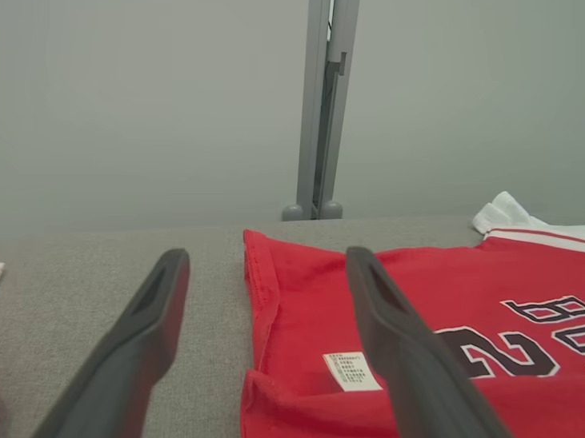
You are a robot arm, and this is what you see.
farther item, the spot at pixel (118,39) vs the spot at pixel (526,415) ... spot at pixel (118,39)
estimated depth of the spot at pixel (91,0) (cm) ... 52.4
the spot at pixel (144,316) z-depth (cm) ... 7.6
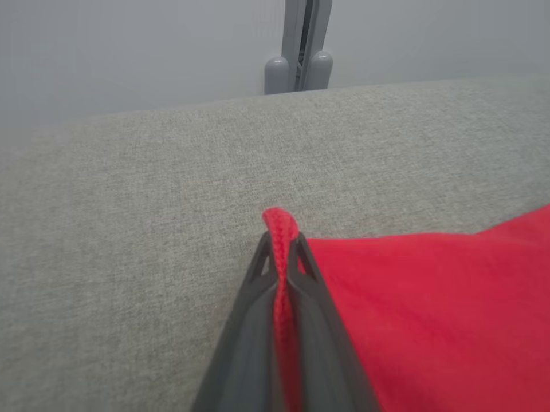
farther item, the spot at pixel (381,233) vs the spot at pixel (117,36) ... spot at pixel (117,36)
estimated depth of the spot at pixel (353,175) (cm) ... 15.4
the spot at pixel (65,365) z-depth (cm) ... 9.4
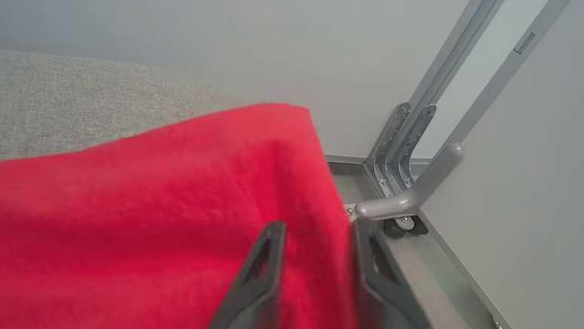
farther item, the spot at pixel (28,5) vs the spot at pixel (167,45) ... spot at pixel (167,45)
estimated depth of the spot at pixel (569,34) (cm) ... 49.3
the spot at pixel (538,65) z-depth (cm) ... 53.1
